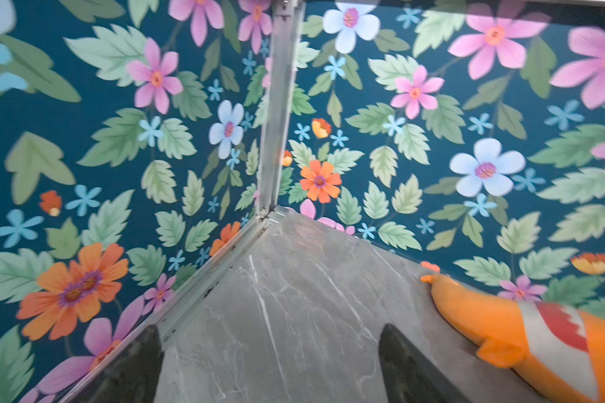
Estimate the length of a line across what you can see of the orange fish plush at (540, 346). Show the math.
Real span ≈ 9.1 cm
Edge pixels: (527, 381), (558, 304)
Span in the image = √((558 - 527)² + (381 - 304)²) = 83 px
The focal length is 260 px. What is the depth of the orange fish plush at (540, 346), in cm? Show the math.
Depth = focal length × real span / span in the image = 260 × 9.1 / 83 = 28.5 cm
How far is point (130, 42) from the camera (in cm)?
24.8
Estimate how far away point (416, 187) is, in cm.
46.6
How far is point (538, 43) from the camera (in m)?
0.333
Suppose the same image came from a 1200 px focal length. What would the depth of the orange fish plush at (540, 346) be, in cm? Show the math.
Depth = focal length × real span / span in the image = 1200 × 9.1 / 83 = 131.6 cm
